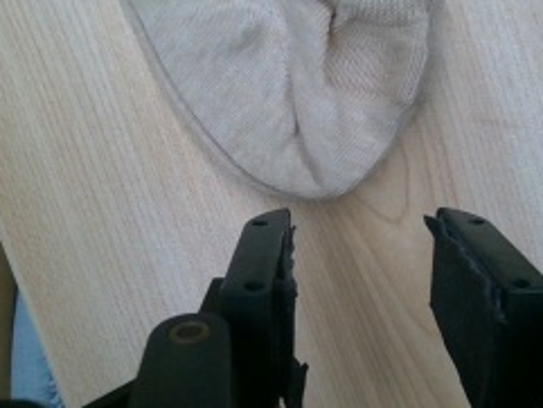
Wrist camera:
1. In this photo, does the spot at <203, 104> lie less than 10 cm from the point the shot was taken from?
No
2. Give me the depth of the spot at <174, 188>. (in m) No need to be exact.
0.15 m, roughly.
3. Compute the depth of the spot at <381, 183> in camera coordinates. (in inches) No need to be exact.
The camera is 6 in from the spot at <381, 183>.
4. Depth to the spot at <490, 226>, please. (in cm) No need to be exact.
It's roughly 9 cm from the lens.
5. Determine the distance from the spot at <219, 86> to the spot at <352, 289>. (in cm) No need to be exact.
Roughly 7 cm.
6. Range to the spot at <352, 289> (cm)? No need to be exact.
Roughly 15 cm.
